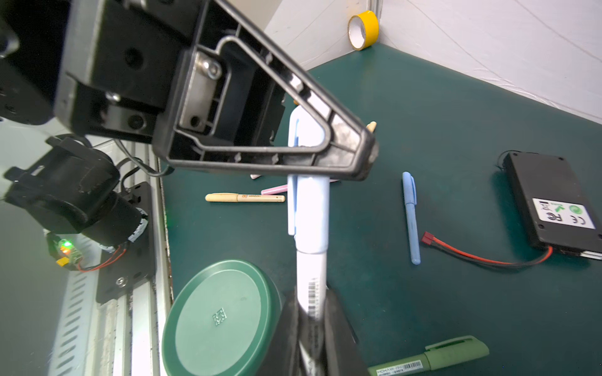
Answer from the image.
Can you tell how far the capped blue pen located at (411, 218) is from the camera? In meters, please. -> 0.29m.
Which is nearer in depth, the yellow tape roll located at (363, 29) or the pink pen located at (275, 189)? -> The pink pen.
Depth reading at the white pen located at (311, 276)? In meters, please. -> 0.08m.
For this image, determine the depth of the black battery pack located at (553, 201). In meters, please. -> 0.27m.
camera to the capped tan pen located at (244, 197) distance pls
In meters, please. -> 0.35m.
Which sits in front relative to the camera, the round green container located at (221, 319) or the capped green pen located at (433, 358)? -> The round green container.
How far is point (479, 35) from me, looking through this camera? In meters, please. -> 0.48m.
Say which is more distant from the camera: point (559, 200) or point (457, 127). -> Point (457, 127).
